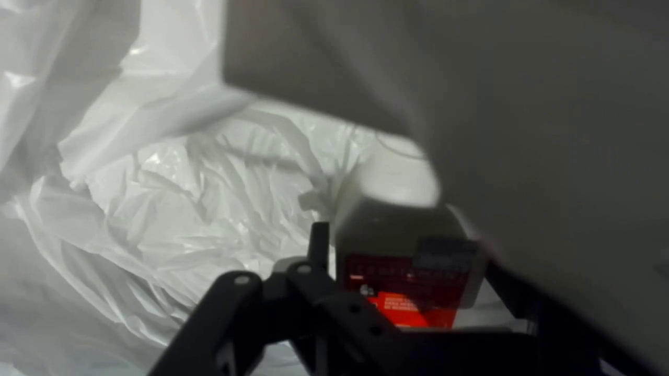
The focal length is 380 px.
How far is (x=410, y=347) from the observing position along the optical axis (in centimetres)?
7.9

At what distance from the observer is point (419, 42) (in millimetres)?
118

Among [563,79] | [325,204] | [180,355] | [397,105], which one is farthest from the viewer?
[325,204]

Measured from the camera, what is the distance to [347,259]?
0.493 ft

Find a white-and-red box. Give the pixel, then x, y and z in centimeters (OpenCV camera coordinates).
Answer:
[413, 308], at (3.1, 4.8, 15.3)

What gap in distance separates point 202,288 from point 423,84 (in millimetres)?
163

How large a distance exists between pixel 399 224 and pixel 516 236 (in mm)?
44

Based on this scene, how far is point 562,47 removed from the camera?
108mm

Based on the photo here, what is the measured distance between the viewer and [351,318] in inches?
3.57

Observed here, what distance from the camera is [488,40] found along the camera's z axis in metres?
0.111

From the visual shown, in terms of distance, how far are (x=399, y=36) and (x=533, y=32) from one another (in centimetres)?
3.8

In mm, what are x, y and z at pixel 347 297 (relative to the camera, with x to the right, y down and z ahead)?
(3, 28, 99)

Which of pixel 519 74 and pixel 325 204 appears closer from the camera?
pixel 519 74

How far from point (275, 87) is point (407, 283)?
0.296 feet

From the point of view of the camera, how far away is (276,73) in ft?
0.447

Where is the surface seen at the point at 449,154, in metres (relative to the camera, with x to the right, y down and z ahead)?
(0.041, -0.013, 0.140)

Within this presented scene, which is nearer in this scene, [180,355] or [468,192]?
[180,355]

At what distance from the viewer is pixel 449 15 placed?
0.109 metres
